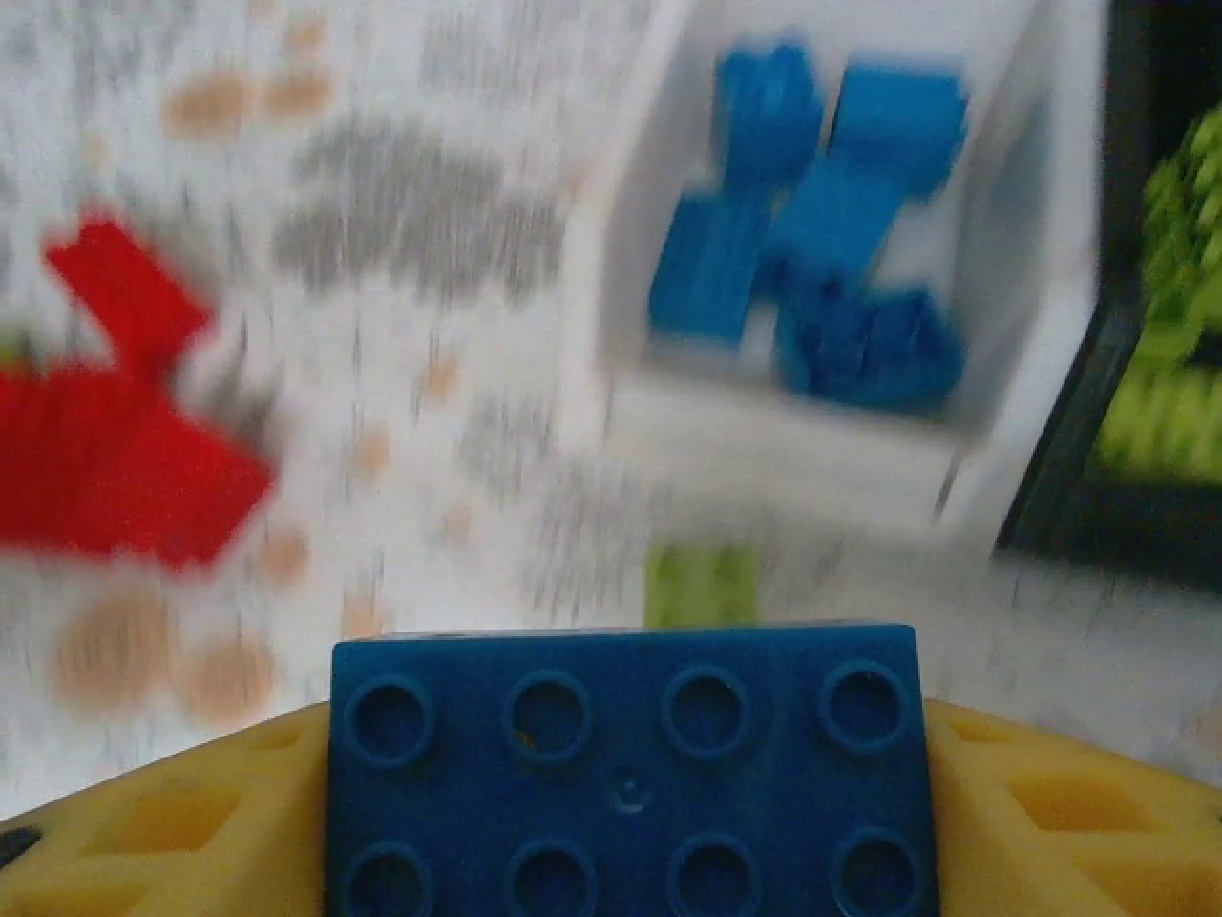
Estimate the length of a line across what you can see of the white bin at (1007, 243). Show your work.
True size ≈ 12.2 cm
Edges: (566, 252), (1094, 278)
Apparent size = sqrt((1094 - 566)^2 + (278 - 252)^2) = 529 px
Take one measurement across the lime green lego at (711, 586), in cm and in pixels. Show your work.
True size ≈ 3.2 cm
Edges: (646, 586), (757, 586)
Apparent size = 757 - 646 = 111 px
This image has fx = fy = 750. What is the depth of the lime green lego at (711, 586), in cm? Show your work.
Depth = focal length * true size / apparent size = 750 * 3.2 / 111 = 21.6 cm
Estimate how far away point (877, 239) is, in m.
0.228
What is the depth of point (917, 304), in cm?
22.6
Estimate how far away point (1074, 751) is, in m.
0.074
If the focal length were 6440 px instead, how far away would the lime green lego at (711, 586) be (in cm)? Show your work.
Depth = focal length * true size / apparent size = 6440 * 3.2 / 111 = 185.7 cm
